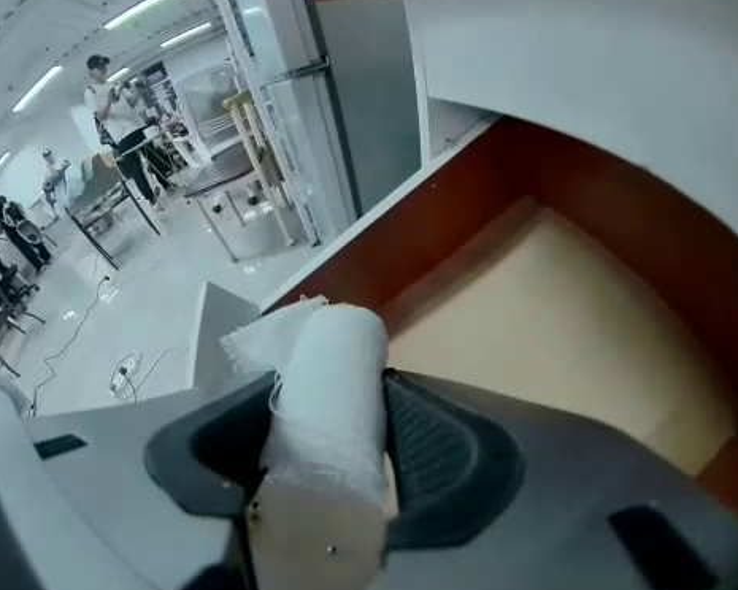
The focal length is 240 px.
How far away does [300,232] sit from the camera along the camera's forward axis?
1.15 meters

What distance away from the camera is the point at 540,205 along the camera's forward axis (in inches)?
7.88

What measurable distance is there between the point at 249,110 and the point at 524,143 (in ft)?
2.97

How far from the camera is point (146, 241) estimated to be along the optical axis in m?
1.47

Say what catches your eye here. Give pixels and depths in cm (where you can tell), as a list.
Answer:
- small white gauze roll (330, 384): 9.3 cm
- drawer (581, 311)

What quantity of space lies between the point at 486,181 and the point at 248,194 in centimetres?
161.2

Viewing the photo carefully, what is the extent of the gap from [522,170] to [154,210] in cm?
296.9

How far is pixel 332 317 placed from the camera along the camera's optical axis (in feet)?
0.35

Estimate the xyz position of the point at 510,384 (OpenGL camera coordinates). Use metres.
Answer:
(0.110, -0.071, -0.177)

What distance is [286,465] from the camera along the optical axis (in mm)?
75

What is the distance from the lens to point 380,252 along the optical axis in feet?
0.66

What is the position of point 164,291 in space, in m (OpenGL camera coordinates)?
(-1.163, -0.014, -1.099)

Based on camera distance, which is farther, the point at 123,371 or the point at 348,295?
the point at 123,371

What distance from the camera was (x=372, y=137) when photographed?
12.24 inches

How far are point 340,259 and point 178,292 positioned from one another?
1.33 meters

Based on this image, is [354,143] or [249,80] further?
[249,80]

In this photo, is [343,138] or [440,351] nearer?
[440,351]

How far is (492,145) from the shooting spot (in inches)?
6.42
